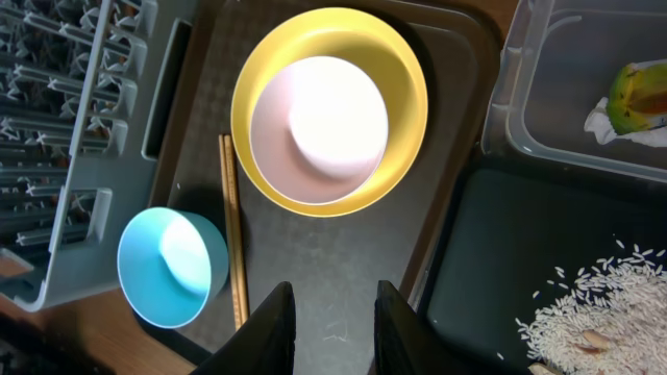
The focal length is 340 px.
Along the viewing direction, how far away is pixel (598, 60)? -> 24.9 cm
camera to pixel (551, 341) distance pls -> 26.3 cm
Is pixel (570, 246) less than 60 cm out from the lens? Reply YES or NO. -> YES
